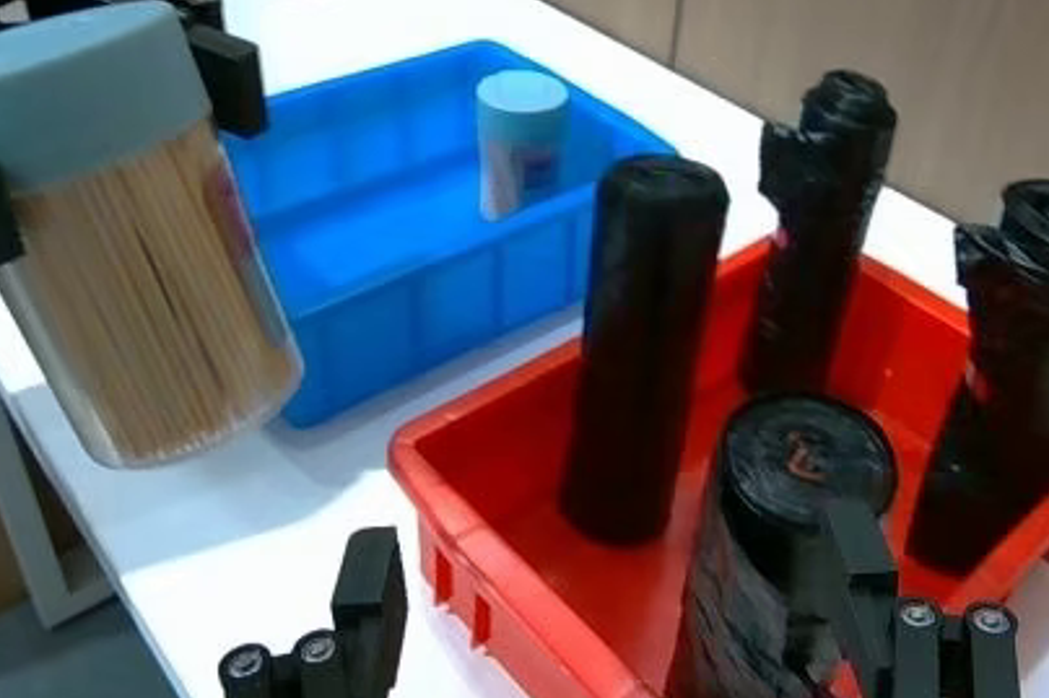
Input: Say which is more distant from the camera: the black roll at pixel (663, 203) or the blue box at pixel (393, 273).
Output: the blue box
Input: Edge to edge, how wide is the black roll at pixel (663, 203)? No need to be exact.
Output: about 4 cm
